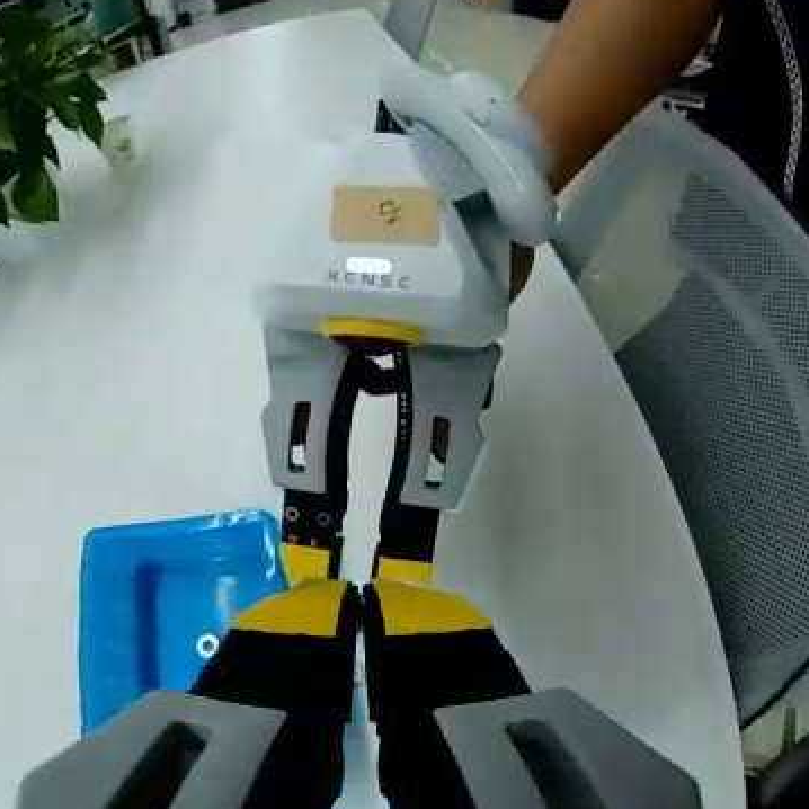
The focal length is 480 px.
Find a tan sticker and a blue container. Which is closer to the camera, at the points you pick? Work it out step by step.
Tan sticker: pixel (370, 212), depth ≈ 10.7 cm
Blue container: pixel (163, 584), depth ≈ 26.2 cm
Comparison: 10.7 < 26.2
Answer: tan sticker
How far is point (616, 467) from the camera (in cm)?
27.1
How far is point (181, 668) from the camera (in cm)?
22.8
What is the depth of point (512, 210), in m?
0.108
